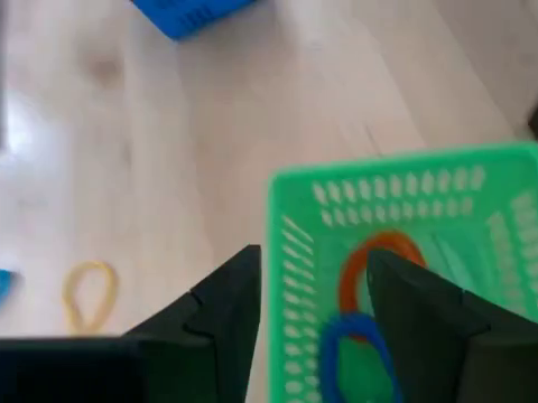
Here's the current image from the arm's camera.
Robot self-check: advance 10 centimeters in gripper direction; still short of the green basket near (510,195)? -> no
